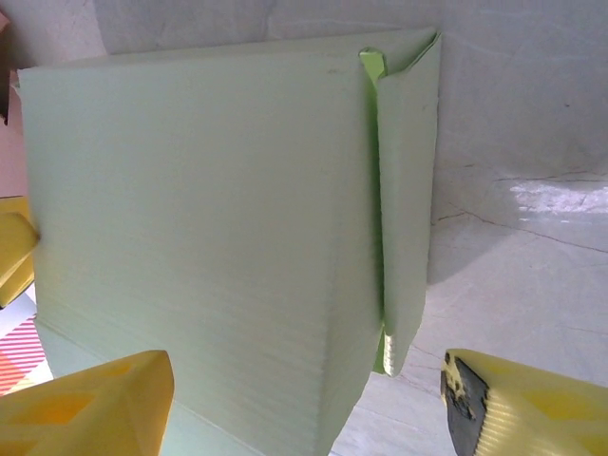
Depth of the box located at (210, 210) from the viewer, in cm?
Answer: I'd say 9.9 cm.
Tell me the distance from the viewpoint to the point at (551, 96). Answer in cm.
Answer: Approximately 9.4 cm.
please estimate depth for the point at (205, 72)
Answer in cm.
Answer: That's 8.9 cm.
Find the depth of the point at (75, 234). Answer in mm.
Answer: Depth: 138 mm.
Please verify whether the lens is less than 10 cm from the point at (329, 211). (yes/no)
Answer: Yes
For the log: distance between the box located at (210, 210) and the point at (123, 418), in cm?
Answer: 5.1 cm
